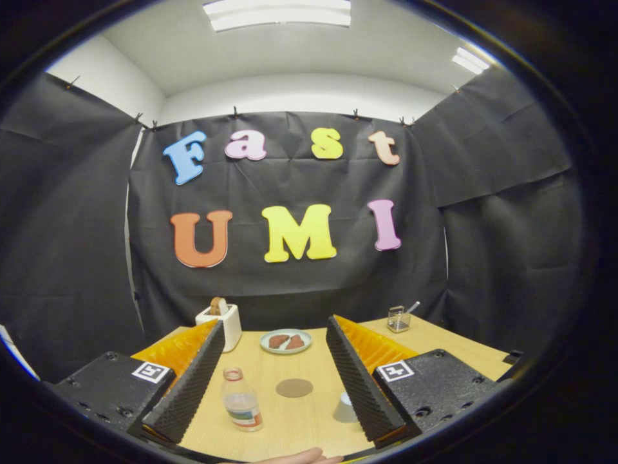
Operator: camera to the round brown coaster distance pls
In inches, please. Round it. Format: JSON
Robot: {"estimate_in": 16}
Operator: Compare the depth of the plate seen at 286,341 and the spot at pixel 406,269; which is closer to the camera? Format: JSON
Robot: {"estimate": "plate seen at 286,341"}
